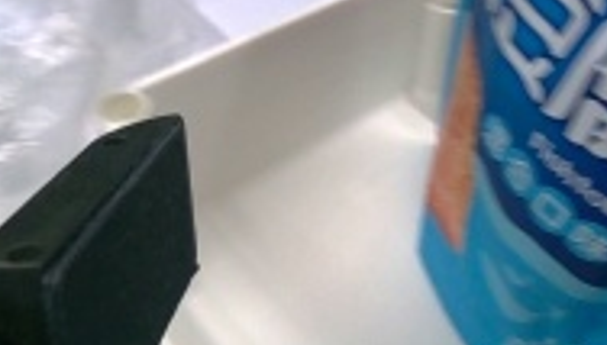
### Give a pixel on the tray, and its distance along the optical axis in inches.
[311, 69], 12.5 inches

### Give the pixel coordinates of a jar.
I'd need a view that shows the jar, and this one doesn't.

